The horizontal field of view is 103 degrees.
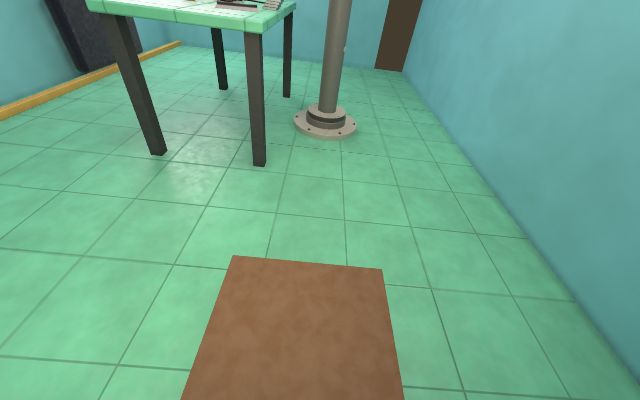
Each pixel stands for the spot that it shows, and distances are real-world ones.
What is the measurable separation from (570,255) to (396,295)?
0.845m

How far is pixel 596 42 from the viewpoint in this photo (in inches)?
45.18

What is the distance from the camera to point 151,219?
3.979 feet

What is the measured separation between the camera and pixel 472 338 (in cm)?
94.9

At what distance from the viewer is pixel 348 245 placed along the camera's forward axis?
122.2cm

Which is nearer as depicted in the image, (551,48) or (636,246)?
(636,246)

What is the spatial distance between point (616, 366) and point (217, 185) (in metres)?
1.871

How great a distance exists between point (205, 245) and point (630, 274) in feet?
5.471

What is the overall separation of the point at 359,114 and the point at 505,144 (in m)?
1.259

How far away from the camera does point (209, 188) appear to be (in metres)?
1.425

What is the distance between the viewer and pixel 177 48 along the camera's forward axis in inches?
141.43

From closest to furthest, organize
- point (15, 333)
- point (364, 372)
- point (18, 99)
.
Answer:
point (364, 372) → point (15, 333) → point (18, 99)

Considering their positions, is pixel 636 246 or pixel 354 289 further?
pixel 636 246

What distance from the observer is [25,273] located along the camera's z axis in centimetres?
95.3

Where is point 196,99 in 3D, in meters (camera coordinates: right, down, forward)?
(-1.126, -0.916, 2.329)

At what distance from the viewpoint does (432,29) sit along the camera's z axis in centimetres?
294.6

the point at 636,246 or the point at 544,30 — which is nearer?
the point at 636,246

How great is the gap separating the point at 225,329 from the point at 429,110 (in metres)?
2.882

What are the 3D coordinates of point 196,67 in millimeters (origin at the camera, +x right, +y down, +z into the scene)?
(-1468, -1575, 3037)

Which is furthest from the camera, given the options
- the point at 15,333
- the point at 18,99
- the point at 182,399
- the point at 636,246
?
the point at 18,99

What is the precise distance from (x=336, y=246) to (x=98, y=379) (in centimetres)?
91.1

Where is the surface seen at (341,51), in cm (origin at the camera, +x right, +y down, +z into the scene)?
(15.0, -103.6, 178.3)

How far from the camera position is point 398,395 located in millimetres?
573
